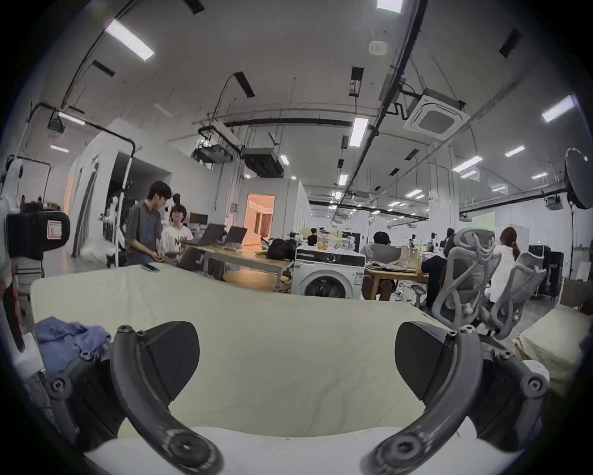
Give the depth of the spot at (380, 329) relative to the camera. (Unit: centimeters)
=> It's about 63.6 cm away.
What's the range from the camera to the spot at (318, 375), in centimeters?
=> Roughly 36.6 cm from the viewpoint.
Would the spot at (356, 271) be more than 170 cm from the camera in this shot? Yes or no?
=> no
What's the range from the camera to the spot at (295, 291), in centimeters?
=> Its depth is about 138.6 cm.
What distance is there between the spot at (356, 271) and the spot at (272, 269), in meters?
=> Just about 0.648 m.
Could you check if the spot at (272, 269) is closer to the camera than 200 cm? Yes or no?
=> yes
